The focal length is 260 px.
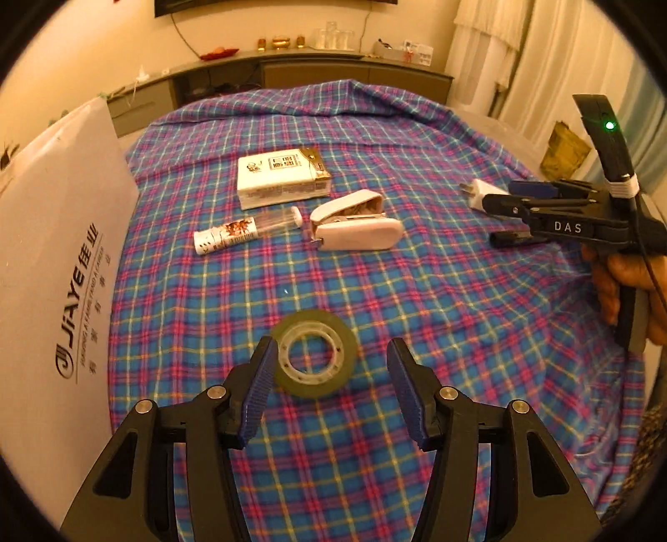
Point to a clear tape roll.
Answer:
[314, 353]

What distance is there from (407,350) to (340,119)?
32.3 centimetres

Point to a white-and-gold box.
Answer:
[282,178]

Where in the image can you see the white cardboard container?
[54,267]

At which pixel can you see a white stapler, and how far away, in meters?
[357,227], 0.160 meters

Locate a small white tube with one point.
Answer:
(246,230)

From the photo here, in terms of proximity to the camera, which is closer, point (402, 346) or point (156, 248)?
point (402, 346)

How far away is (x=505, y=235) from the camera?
18.7 centimetres

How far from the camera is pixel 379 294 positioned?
15.7 cm

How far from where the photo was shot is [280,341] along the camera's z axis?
5.12 inches

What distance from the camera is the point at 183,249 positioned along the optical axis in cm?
16.6

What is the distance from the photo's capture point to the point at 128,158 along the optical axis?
246 millimetres

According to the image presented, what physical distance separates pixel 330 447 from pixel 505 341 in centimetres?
12.5

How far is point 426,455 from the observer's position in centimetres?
10.3

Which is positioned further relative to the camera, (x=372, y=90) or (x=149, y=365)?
(x=372, y=90)

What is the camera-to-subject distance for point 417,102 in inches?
11.63

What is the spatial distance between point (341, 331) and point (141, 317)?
0.130 meters

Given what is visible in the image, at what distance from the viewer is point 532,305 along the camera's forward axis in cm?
14.2

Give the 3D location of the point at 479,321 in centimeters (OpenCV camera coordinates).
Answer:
(9.8, 2.9, 14.7)

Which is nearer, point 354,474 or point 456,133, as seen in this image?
point 354,474

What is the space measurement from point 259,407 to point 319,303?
78 millimetres

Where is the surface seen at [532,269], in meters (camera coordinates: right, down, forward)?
(0.169, -0.005, 0.165)
